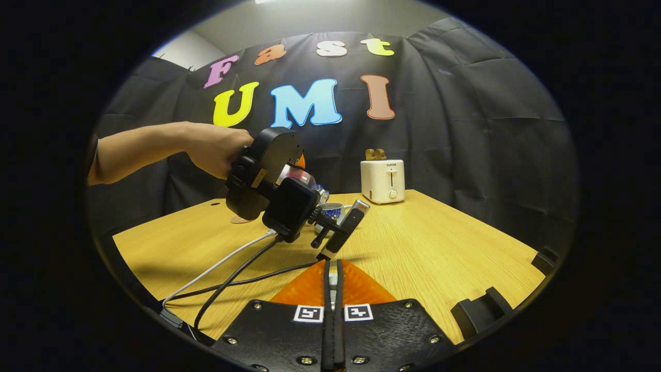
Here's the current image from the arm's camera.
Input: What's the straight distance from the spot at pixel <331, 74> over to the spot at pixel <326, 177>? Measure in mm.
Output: approximately 607 mm
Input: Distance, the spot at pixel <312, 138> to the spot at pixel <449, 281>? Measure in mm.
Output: approximately 725 mm
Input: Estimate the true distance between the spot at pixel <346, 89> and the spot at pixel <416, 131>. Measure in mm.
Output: approximately 416 mm
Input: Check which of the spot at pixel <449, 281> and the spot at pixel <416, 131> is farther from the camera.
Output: the spot at pixel <416, 131>
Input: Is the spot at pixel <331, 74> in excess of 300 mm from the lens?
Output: yes
